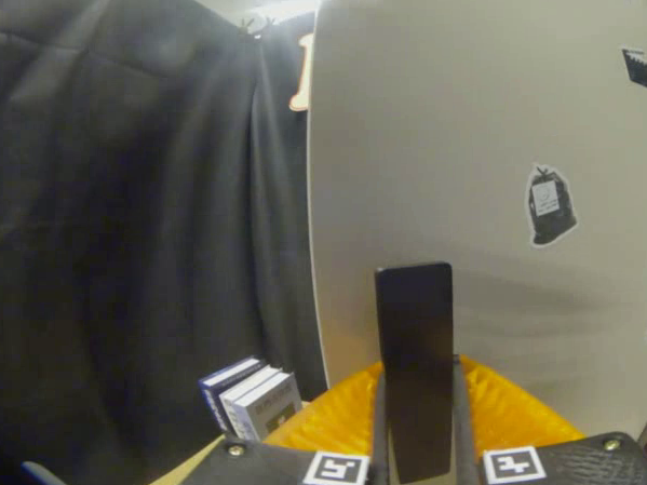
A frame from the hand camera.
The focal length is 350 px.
farthest of the white shoe cabinet door at pixel <483, 175> and the point at <299, 176>: the point at <299, 176>
farthest of the point at <489, 237> and the point at <257, 165>: the point at <257, 165>
farthest of the point at <431, 353> and the point at <171, 30>: the point at <171, 30>
direct distance the point at <489, 237>–the point at <257, 165>: 0.986 m
the point at <178, 89> z distance from camera: 0.815 m
line length the point at <178, 89> to the white shoe cabinet door at pixel <483, 175>: 0.931 m
